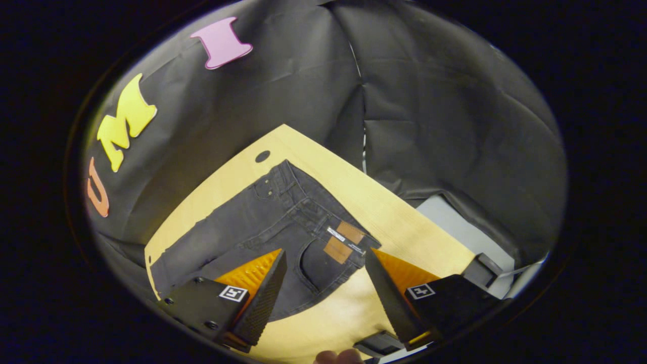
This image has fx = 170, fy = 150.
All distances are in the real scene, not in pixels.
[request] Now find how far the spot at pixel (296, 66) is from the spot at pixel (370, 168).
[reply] 803 mm
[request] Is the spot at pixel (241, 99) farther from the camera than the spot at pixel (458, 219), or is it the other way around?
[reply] the spot at pixel (458, 219)
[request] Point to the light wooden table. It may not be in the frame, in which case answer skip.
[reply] (394, 222)
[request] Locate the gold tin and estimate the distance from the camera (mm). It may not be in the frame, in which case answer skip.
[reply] skip
